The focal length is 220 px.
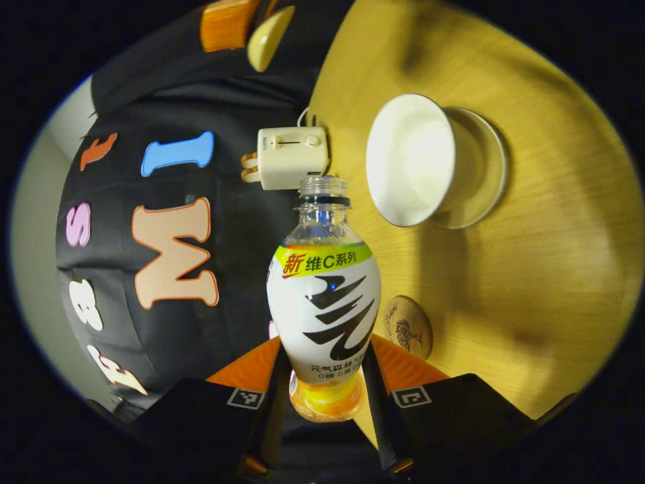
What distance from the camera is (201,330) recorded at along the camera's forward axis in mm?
519

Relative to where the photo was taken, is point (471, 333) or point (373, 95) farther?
point (373, 95)

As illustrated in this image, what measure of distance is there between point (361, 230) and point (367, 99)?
0.21 metres

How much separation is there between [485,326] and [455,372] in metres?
0.06

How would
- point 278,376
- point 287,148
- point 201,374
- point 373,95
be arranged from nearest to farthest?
point 278,376 < point 373,95 < point 287,148 < point 201,374

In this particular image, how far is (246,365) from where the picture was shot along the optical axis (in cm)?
8.5

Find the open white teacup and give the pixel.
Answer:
[411, 158]

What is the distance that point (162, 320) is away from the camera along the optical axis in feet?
1.62

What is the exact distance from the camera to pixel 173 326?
19.64 inches

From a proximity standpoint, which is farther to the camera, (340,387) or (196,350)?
(196,350)

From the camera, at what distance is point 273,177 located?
16.29 inches

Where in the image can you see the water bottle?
(325, 302)

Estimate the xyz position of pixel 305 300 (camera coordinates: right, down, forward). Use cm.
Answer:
(-0.6, 2.4, 7.7)

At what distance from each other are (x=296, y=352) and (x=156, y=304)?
67.5 centimetres

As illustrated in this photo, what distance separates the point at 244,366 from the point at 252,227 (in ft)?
1.82

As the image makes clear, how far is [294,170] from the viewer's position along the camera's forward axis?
1.239 feet

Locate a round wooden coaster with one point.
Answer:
(408,331)

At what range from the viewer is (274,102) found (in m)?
0.59

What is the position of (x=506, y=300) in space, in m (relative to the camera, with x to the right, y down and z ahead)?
(0.106, 0.038, 0.086)

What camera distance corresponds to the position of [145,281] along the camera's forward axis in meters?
0.49
